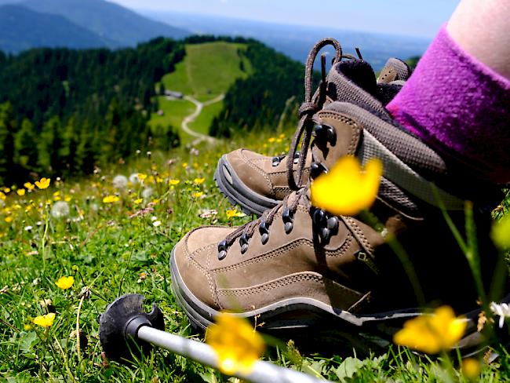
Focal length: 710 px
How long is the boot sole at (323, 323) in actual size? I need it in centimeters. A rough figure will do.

Around 27cm long.

